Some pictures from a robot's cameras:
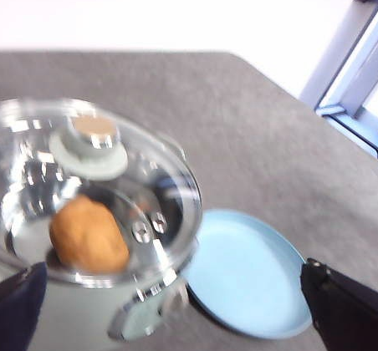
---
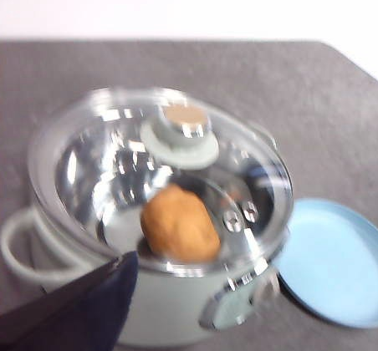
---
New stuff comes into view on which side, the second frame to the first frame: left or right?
right

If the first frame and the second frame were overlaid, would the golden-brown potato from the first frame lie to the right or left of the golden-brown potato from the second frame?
left

